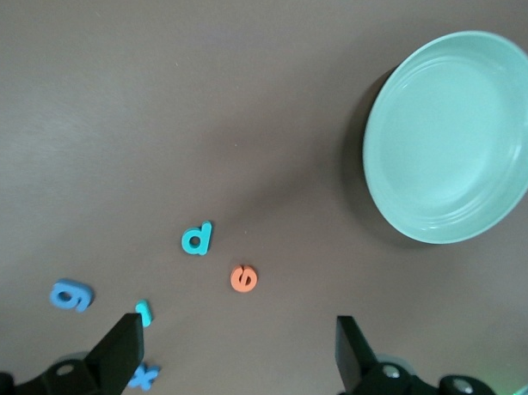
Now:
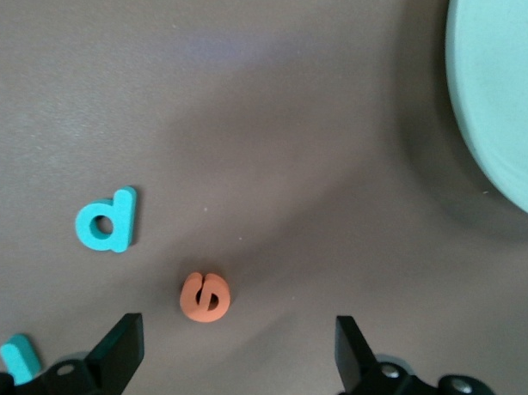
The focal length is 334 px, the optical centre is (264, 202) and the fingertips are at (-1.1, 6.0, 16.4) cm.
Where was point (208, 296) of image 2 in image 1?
[245, 278]
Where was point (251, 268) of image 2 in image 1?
[268, 262]
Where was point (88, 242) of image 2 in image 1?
[187, 250]
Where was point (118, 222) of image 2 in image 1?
[203, 239]
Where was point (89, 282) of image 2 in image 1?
[185, 271]
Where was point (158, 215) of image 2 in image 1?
[221, 234]
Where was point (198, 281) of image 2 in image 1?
[240, 269]
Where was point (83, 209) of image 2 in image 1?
[187, 233]
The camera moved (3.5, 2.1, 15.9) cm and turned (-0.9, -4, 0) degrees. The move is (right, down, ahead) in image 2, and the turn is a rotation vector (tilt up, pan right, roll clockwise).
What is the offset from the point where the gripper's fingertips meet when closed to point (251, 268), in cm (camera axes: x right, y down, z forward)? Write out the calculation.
Same point in image 1: (268, 262)
Lens distortion: small
Corrected for the turn = (268, 262) rotated by (0.9, 4, 0) degrees = (291, 257)
Parallax in x = 291 - 251 = 40 px
Pixels from centre = 291 - 264 = 27 px
Depth = (focal length · move right - pixels from centre · move ahead) / parallax = (334 · 3.5 - 27 · 15.9) / 40 = (1169 - 429.3) / 40 = 739.7 / 40 = 18.5 cm
Right of the camera = (x - centre x) · depth / focal length = (251 - 264) · 18.5 / 334 = -0.7 cm
Down from the camera = (y - centre y) · depth / focal length = (268 - 202) · 18.5 / 334 = 3.7 cm
From the fingertips = (right, down, depth) - fingertips = (-0.7, 3.7, 18.5) - (-1.1, 6.0, 16.4) = (0.4, -2.3, 2.1) cm
Between the fingers? no
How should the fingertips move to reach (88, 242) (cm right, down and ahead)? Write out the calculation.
Same point in image 1: (187, 250)
Lens distortion: small
Corrected for the turn = (187, 250) rotated by (0.9, 4, 0) degrees = (211, 244)
Parallax in x = 211 - 88 = 123 px
Pixels from centre = 211 - 264 = -53 px
Depth = (focal length · move right - pixels from centre · move ahead) / parallax = (334 · 3.5 - (-53) · 15.9) / 123 = (1169 - (-842.7)) / 123 = 2011.7 / 123 = 16.4 cm
Right of the camera = (x - centre x) · depth / focal length = (88 - 264) · 16.4 / 334 = -8.6 cm
Down from the camera = (y - centre y) · depth / focal length = (242 - 202) · 16.4 / 334 = 2.0 cm
From the fingertips = (right, down, depth) - fingertips = (-8.6, 2.0, 16.4) - (-1.1, 6.0, 16.4) = (-7.5, -4.0, 0.0) cm
Between the fingers? no
